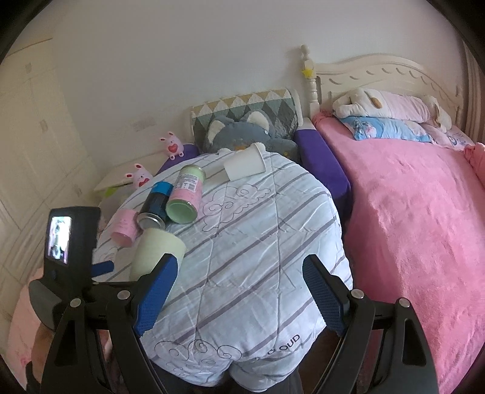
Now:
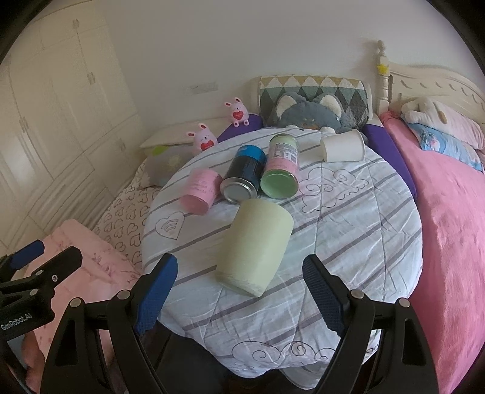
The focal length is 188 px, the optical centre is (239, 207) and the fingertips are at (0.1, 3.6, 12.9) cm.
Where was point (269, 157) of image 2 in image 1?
[172, 190]
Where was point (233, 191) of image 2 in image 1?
[146, 224]
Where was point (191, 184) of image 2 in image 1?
[116, 223]
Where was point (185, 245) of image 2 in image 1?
[117, 272]
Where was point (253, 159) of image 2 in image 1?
[160, 194]
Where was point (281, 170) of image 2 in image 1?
[178, 200]
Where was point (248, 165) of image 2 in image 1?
[155, 200]
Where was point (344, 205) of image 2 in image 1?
[241, 217]
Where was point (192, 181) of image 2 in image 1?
[117, 220]
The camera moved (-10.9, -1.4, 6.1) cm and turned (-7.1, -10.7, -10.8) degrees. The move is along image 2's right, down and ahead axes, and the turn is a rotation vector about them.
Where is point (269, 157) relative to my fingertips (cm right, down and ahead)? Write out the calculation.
Same point in image 1: (172, 190)
Lens distortion: too large to triangulate
Depth by eye ~ 32.2 cm
Right of the camera ~ 5.4 cm
Down from the camera ~ -9.0 cm
Offset = (right, down, depth) - fingertips = (5.4, -9.0, 32.2) - (0.1, 3.6, 12.9) = (5.3, -12.6, 19.3) cm
If I closed now, would that point be between the fingertips? no
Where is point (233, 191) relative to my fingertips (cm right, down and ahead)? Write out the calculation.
Same point in image 1: (146, 224)
Lens distortion: too large to triangulate
Depth by eye ~ 31.0 cm
Right of the camera = (x - centre x) * depth / focal length = (233 - 239) * 31.0 / 188 = -1.0 cm
Down from the camera = (y - centre y) * depth / focal length = (191 - 207) * 31.0 / 188 = -2.6 cm
Offset = (right, down, depth) - fingertips = (-1.0, -2.6, 31.0) - (0.1, 3.6, 12.9) = (-1.1, -6.2, 18.1) cm
If I closed now, would that point be between the fingertips? no
